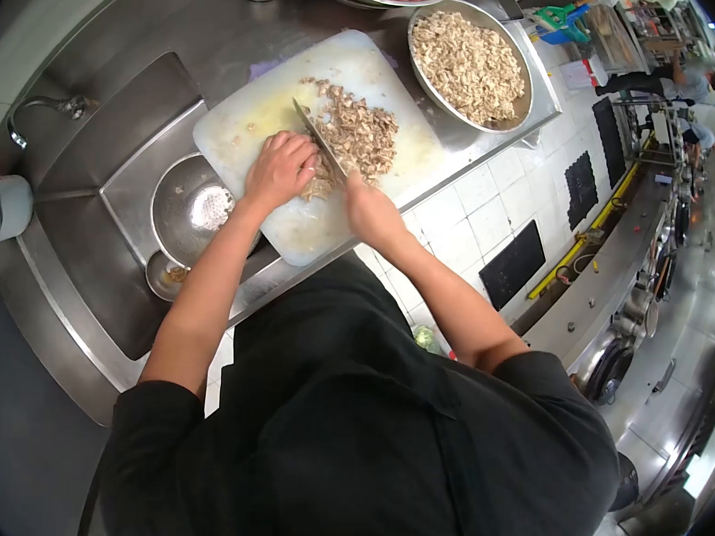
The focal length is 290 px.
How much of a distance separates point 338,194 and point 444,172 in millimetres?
238

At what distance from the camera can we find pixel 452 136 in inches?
22.46

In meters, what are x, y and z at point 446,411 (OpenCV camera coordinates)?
(0.070, 0.111, 0.195)

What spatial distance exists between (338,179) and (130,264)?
743 millimetres

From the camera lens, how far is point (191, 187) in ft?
2.378

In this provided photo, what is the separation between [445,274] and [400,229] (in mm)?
94

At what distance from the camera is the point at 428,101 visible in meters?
0.525

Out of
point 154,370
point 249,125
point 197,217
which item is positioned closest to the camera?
point 154,370

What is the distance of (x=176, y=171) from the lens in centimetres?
65.7

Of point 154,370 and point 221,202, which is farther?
point 221,202

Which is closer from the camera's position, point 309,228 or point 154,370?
point 154,370

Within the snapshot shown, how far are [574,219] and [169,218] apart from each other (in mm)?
2721

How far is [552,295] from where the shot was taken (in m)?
2.043

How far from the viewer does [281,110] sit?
0.443 m

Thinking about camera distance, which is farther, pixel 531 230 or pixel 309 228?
pixel 531 230

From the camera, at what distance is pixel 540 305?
2036 millimetres

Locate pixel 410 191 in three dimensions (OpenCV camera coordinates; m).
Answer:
(0.108, -0.153, 0.554)

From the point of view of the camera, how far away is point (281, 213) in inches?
19.21

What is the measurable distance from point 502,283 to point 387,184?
159.2 cm

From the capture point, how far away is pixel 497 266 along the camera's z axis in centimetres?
173.0

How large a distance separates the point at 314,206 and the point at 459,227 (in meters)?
1.310

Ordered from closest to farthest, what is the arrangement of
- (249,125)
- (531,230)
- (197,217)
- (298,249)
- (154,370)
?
(154,370) → (249,125) → (298,249) → (197,217) → (531,230)

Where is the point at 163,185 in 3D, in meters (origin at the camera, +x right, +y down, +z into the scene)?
(-0.546, -0.231, 0.643)
